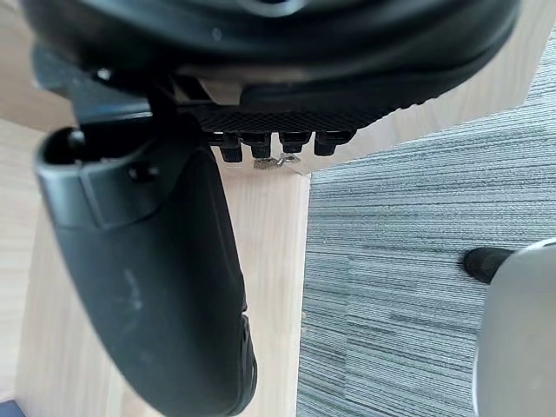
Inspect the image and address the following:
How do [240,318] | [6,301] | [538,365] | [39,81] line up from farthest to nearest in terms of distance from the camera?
[6,301], [538,365], [240,318], [39,81]

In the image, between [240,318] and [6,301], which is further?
[6,301]

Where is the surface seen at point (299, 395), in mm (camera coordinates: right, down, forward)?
(41, 461, 655)

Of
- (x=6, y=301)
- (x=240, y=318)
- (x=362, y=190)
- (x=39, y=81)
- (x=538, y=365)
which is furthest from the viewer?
(x=362, y=190)

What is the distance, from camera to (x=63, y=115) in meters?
0.435

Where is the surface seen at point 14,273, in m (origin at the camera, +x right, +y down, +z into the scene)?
(-0.465, 0.108, 0.447)

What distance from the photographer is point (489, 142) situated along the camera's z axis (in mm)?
517

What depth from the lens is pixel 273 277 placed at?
0.671 meters

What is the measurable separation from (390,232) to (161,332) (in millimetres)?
602

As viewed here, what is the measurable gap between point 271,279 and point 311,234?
0.512ft

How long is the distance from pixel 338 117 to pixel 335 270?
0.612 meters

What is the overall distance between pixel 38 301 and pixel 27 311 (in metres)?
0.054

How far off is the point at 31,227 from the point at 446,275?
797 millimetres

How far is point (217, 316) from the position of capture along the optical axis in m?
0.067

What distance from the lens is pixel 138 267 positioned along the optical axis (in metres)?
0.053

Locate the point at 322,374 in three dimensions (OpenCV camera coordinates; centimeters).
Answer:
(9.6, 39.4, 63.1)

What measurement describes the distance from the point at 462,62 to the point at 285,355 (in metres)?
0.688

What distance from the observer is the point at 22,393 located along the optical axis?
1.268 feet

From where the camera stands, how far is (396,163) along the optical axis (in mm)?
611

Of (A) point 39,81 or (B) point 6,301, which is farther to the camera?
(B) point 6,301

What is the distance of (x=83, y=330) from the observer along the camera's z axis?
30.5cm

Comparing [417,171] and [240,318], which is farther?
[417,171]

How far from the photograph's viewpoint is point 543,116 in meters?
0.475
